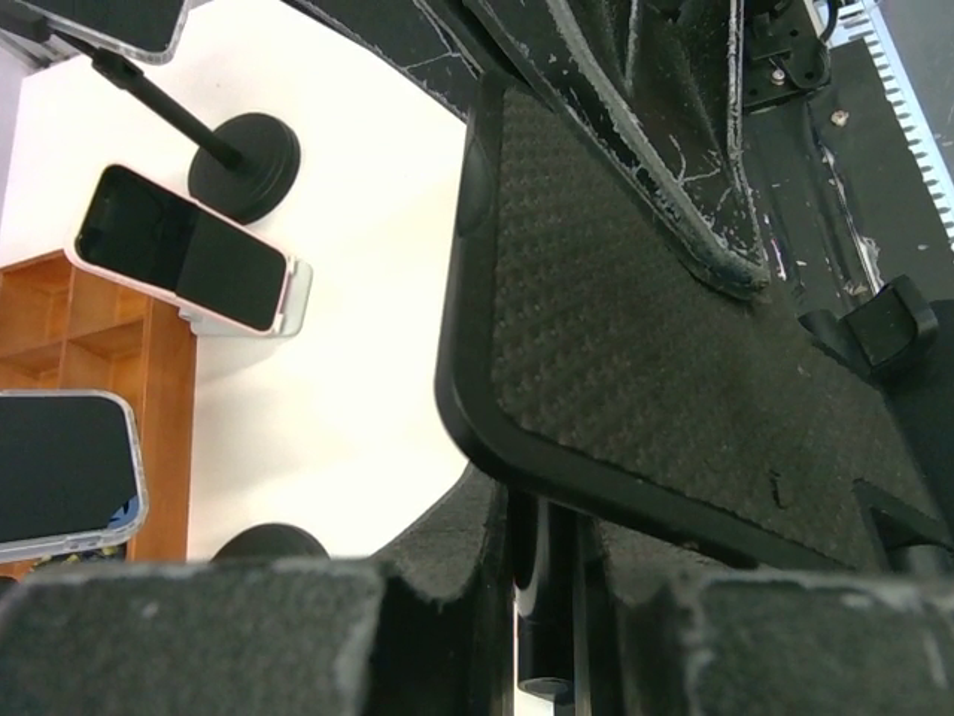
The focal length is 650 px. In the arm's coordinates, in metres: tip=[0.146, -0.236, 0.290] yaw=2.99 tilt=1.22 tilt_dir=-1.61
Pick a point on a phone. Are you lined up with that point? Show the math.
Phone: at (30, 454)
Spot straight below the gripper: (689, 520)
Gap right in the picture ≈ -0.232 m
Gap up in the picture ≈ 0.017 m
Picture right, in the arm's axes = (cos(yaw), sin(yaw)) = (cos(2.99), sin(2.99)) = (-0.989, 0.151)
Picture up, in the arm's axes = (-sin(yaw), cos(yaw)) = (-0.151, -0.989)
Move = gap right × picture right + gap up × picture up = -0.232 × (-0.989, 0.151) + 0.017 × (-0.151, -0.989) = (0.227, -0.052) m
Goal = tip + move = (0.146, -0.236) + (0.227, -0.052) = (0.373, -0.288) m
Distance to move = √(0.227² + (-0.052)²) = 0.233 m
Lined up (within 0.02 m)? 0.233 ≥ 0.02, so no
